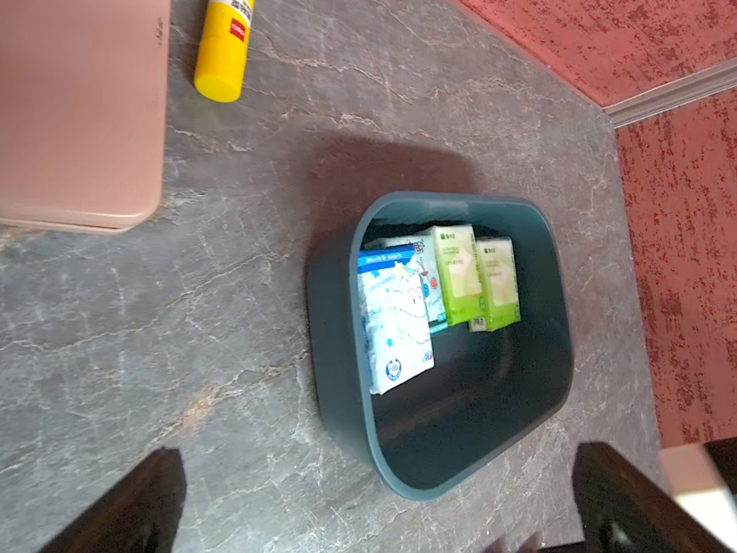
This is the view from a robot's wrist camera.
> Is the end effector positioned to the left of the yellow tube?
nope
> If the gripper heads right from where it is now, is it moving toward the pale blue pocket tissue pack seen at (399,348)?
yep
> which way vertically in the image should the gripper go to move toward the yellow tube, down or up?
up
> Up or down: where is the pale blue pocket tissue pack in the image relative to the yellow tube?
down
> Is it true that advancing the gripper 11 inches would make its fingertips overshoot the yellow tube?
yep
